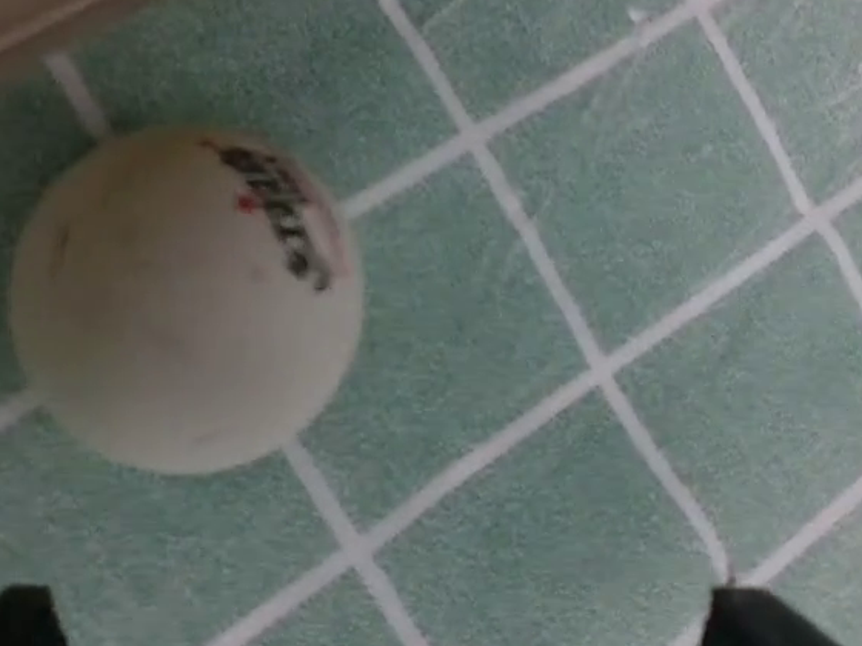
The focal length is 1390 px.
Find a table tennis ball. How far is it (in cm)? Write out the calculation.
Pixel: (187, 268)
Endpoints: (10, 301), (362, 301)
Apparent size = 362 - 10 = 352 px
Physical size: about 3.8 cm
Depth = focal length * physical size / apparent size = 1390 * 3.8 / 352 = 15.0 cm
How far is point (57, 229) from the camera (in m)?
0.15
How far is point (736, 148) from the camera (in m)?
0.23
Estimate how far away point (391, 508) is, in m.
0.19
